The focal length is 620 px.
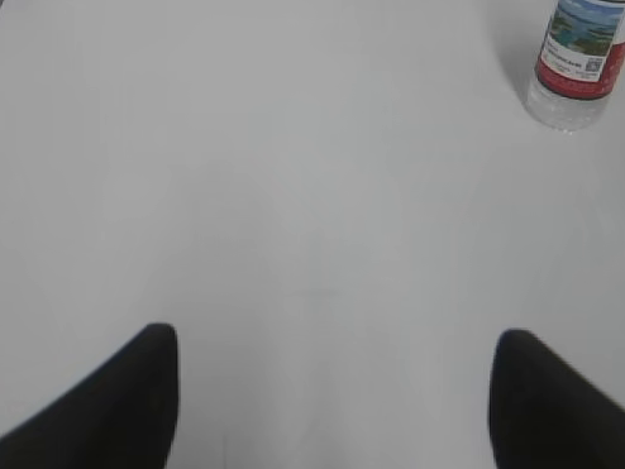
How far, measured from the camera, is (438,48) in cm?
58.7

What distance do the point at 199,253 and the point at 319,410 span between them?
0.478 ft

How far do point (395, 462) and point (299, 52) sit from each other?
0.397 meters

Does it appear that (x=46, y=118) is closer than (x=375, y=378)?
No

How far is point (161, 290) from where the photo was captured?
1.413 ft

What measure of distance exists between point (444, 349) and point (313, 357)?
0.266 ft

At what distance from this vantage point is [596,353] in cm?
37.8

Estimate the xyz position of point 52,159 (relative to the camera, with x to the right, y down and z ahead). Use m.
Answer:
(-0.216, -0.062, 0.522)

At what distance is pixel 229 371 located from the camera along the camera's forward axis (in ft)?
1.274

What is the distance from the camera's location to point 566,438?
0.086 m

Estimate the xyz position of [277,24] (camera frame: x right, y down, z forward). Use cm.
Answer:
(-3.6, -21.7, 63.2)

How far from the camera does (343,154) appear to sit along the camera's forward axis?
0.502 meters

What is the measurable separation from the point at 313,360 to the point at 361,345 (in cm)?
3.1

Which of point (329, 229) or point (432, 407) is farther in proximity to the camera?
point (329, 229)

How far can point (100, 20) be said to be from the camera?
2.158 feet

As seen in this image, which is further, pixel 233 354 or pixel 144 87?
pixel 144 87

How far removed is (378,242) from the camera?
443 mm
